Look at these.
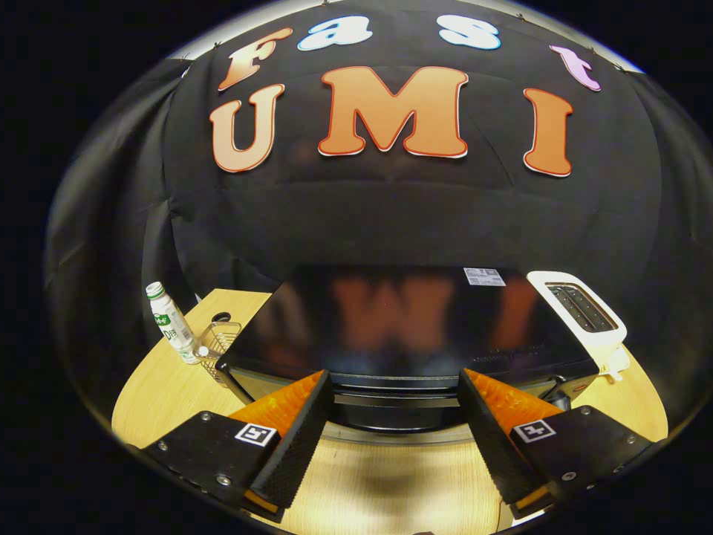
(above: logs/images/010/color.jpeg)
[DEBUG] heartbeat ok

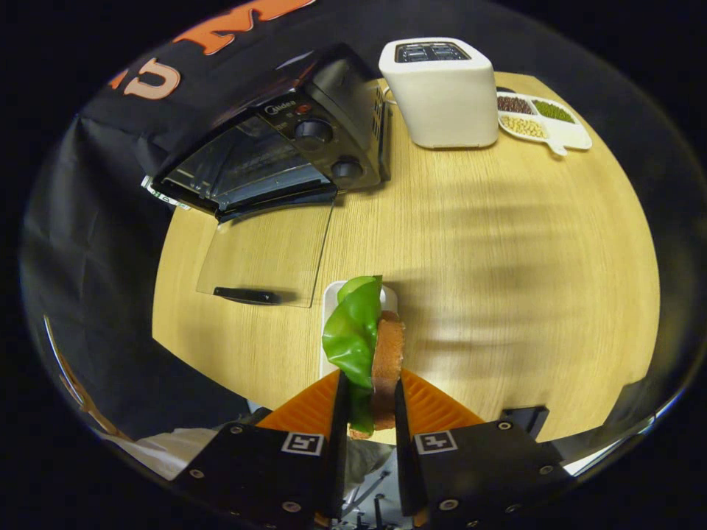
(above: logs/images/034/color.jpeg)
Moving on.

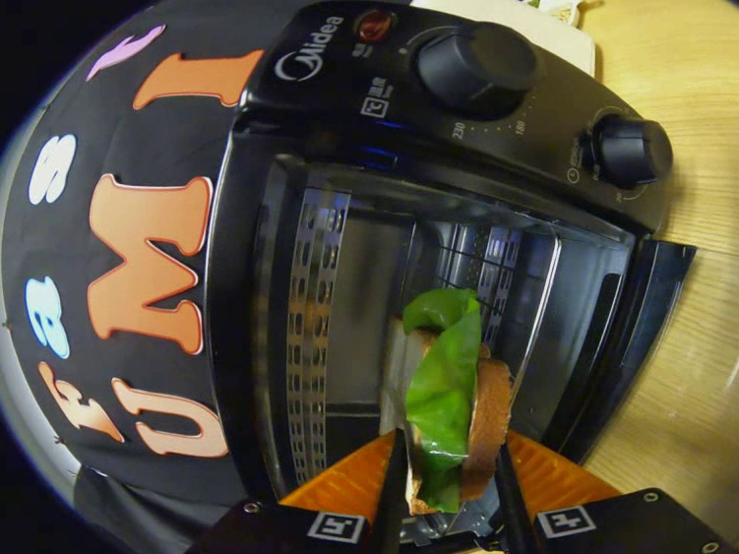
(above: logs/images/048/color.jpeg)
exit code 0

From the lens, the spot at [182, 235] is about 518 millimeters away.
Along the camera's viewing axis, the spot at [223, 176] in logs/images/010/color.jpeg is 633 millimeters out.
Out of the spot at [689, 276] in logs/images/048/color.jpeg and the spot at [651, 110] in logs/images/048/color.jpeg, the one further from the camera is the spot at [651, 110] in logs/images/048/color.jpeg.
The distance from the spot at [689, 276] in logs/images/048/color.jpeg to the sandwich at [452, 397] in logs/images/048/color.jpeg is 138 millimeters.
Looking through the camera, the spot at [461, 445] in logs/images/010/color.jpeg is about 203 millimeters away.
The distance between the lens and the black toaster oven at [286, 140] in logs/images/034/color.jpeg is 207 millimeters.
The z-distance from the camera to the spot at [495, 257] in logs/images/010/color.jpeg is 559 millimeters.
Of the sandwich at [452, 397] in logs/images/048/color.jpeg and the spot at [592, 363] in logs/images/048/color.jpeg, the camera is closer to the sandwich at [452, 397] in logs/images/048/color.jpeg.
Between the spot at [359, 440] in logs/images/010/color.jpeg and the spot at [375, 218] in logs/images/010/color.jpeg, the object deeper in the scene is the spot at [375, 218] in logs/images/010/color.jpeg.
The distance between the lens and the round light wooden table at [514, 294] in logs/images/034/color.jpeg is 214 millimeters.
